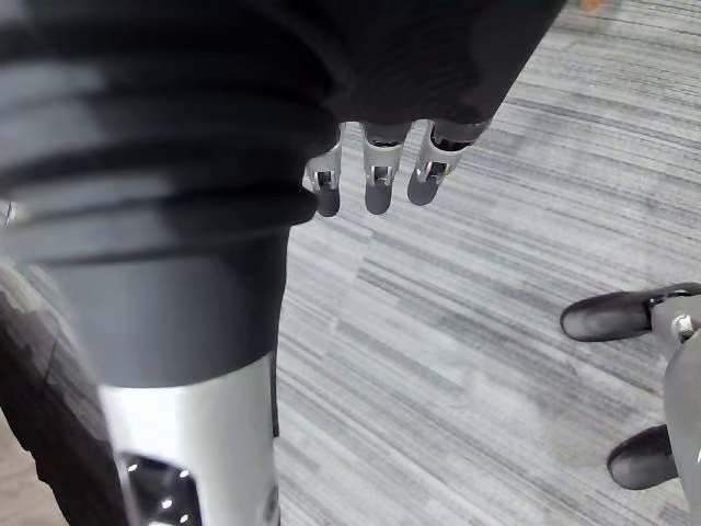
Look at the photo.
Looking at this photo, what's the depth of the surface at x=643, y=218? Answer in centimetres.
47.5 centimetres
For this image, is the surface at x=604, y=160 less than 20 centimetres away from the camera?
No
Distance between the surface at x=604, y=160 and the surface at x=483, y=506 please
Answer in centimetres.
58.4 centimetres
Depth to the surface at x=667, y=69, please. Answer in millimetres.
461 millimetres
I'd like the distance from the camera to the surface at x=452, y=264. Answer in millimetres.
580 millimetres
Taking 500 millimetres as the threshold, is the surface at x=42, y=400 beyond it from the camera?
Yes
